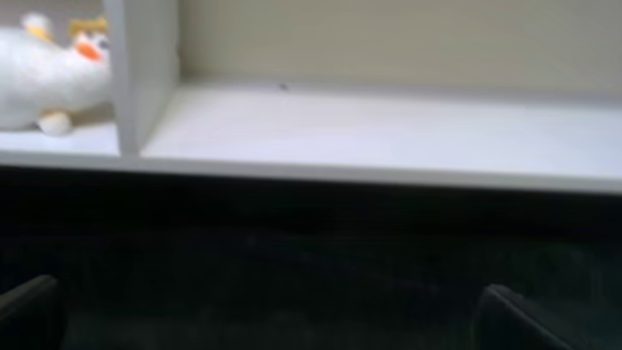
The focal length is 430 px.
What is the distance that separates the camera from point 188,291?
31.1 cm

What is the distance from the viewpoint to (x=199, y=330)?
0.930 feet

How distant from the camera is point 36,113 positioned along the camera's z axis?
295 millimetres

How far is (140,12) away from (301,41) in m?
0.196

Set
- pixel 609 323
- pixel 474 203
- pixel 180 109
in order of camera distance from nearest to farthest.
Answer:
1. pixel 609 323
2. pixel 180 109
3. pixel 474 203

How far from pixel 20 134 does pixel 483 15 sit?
0.443 metres

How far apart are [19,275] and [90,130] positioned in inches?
4.75

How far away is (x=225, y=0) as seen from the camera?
16.74 inches

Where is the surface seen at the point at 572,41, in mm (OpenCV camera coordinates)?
(275, -142, 475)

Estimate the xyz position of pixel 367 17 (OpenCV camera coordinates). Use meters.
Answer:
(0.058, -0.163, 0.446)

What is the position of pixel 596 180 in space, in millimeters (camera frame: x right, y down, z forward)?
(208, 4, 335)

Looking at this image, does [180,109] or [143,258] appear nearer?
[143,258]

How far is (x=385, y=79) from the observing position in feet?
1.572

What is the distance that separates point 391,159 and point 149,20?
0.213 meters

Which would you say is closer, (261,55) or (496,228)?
(496,228)

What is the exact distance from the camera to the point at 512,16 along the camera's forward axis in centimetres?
45.7

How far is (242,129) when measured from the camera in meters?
0.357

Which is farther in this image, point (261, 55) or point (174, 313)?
point (261, 55)

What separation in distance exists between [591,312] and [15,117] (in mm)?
442

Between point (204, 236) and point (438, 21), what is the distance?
1.049 ft

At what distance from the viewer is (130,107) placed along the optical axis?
0.931ft

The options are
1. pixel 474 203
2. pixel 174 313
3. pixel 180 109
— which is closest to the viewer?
pixel 174 313

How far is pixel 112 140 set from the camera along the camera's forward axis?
0.307 m
